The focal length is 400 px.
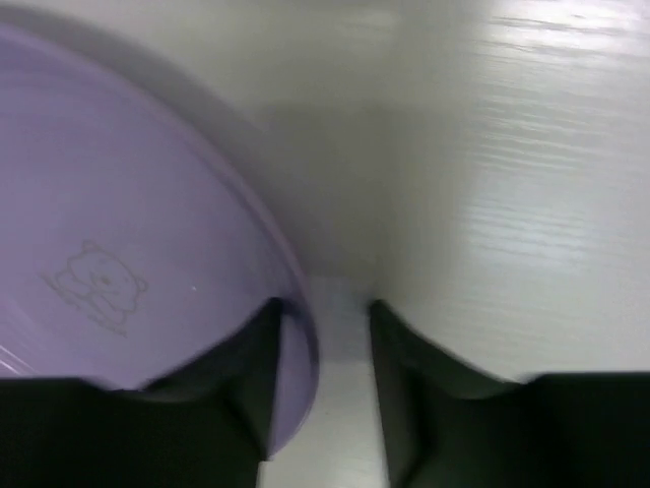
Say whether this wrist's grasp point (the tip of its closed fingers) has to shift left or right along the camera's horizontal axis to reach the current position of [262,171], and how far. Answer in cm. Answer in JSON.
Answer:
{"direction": "left", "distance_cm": 1.9}

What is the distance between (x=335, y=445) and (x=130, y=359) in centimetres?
10.9

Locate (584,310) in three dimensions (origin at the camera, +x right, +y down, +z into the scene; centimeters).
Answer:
(8.4, 2.1, 13.2)

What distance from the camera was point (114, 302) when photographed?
0.170 metres

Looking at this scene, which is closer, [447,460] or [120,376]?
[447,460]

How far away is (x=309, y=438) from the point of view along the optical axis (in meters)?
0.201

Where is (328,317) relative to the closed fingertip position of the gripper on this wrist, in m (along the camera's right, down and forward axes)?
(0.001, 0.005, 0.006)

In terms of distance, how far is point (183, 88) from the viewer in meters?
0.118

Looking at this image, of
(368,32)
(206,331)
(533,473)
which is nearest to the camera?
(533,473)

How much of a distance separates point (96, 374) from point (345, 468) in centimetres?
13.7

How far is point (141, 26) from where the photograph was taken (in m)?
0.111

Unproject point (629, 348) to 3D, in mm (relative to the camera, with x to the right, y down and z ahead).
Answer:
(103, 34, 137)

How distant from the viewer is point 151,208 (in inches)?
5.47

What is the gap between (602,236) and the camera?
0.118 metres

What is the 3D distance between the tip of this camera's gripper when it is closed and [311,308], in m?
0.007

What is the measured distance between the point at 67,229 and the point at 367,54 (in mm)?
128

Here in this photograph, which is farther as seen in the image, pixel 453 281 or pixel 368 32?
pixel 453 281

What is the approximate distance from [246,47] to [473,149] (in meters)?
0.069

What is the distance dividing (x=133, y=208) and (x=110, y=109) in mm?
34

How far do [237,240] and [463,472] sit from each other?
0.105 meters

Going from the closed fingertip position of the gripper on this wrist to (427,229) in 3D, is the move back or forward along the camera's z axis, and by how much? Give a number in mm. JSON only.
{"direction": "back", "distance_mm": 22}

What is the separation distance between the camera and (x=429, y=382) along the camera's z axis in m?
0.072

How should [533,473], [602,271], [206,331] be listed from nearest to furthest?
[533,473] < [602,271] < [206,331]

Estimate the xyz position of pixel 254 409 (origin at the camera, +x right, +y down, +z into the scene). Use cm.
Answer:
(-1.7, 3.4, 8.6)

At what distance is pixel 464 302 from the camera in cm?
14.0

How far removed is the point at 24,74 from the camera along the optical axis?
0.122 metres

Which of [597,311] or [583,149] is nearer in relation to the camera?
[583,149]
